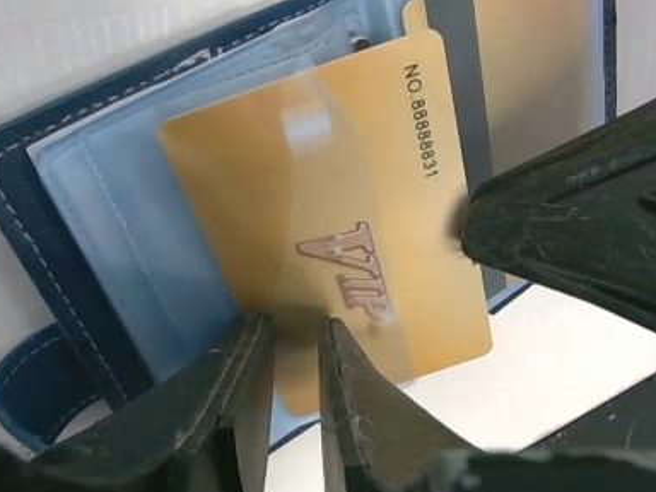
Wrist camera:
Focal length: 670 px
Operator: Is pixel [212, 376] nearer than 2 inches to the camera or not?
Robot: Nope.
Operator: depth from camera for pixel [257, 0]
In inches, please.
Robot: Roughly 5.0 inches from the viewpoint.
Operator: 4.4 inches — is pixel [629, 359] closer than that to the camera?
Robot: Nope.
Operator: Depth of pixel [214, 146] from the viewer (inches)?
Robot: About 4.9 inches.
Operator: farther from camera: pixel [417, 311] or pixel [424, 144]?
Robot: Pixel [417, 311] is the more distant one.
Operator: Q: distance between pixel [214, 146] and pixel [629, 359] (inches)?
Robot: The distance is about 8.2 inches.
